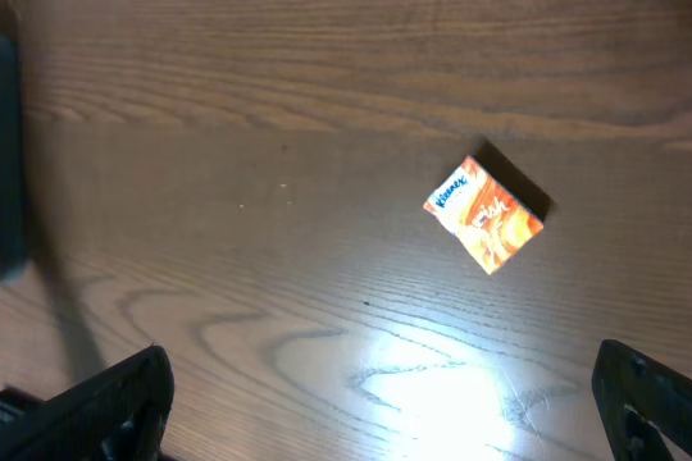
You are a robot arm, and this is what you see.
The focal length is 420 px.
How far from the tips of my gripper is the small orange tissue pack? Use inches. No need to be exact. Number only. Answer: 9
